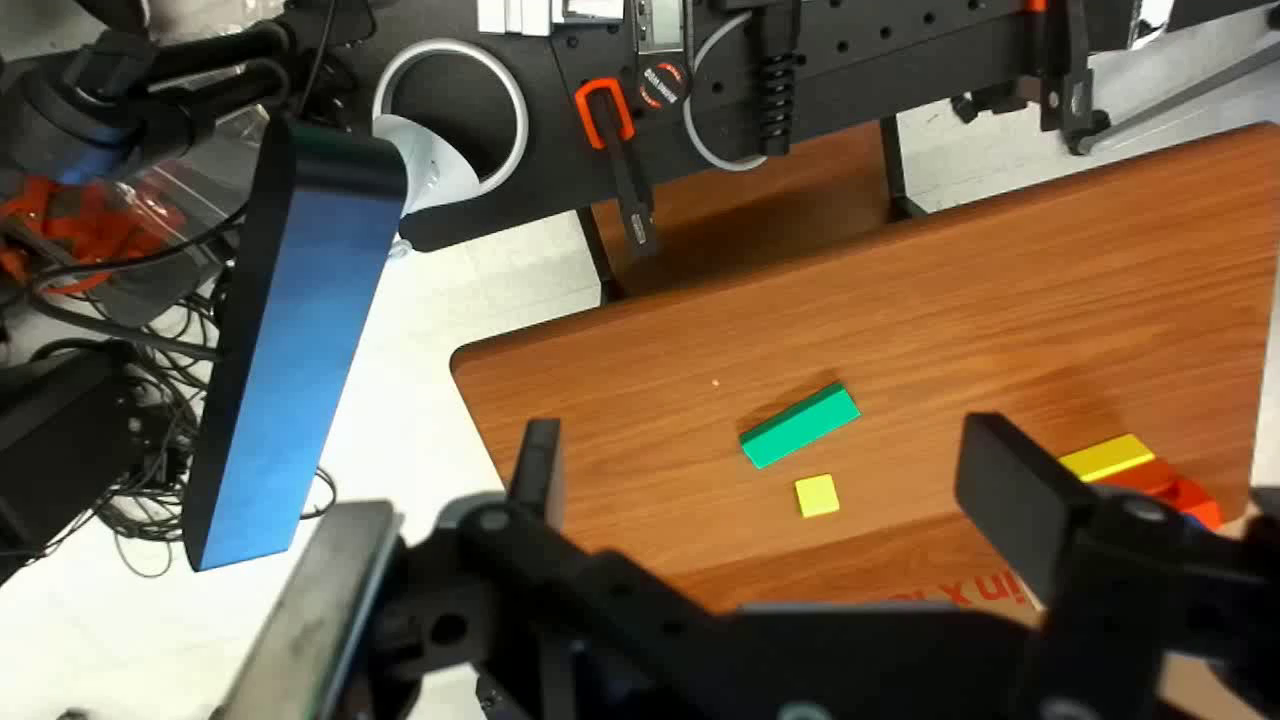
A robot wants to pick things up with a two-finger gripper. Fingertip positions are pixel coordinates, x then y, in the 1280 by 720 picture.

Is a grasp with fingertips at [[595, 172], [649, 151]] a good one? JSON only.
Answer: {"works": true}

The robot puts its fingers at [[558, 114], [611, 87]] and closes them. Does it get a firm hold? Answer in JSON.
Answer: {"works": false, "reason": "slips"}

